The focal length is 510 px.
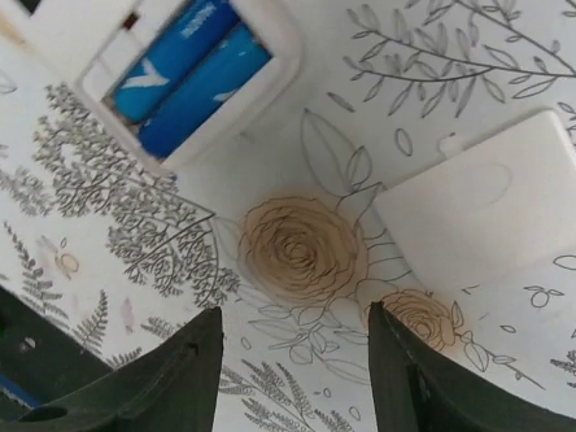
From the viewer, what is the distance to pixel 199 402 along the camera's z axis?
111 millimetres

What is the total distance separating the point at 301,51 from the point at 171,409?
0.271 ft

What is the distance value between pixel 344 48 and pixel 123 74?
5.4 cm

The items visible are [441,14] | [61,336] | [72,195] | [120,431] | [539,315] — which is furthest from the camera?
[61,336]

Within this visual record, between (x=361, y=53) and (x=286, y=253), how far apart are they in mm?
63

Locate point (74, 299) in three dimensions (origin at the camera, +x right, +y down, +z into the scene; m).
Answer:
(-0.083, 0.032, 0.198)

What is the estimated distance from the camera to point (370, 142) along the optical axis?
13.3 centimetres

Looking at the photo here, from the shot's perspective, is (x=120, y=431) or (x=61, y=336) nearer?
(x=120, y=431)

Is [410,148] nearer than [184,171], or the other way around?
[410,148]

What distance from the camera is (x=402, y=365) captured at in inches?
3.81

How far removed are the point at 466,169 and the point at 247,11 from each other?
0.065 m

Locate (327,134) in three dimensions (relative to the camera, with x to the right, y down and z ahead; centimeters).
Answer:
(1.0, -2.1, 13.5)

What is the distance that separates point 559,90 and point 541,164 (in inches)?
0.70

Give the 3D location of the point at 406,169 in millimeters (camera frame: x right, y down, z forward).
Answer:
(31, -12, 133)

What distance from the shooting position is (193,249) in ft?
0.551

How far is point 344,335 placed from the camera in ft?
0.544

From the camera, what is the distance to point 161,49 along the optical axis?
123 mm

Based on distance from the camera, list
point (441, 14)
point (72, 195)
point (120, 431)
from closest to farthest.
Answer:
1. point (120, 431)
2. point (441, 14)
3. point (72, 195)

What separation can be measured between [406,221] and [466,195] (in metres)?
0.017

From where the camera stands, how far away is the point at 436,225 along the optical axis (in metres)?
0.138

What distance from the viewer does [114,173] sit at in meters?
0.163

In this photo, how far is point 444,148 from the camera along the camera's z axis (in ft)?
0.419
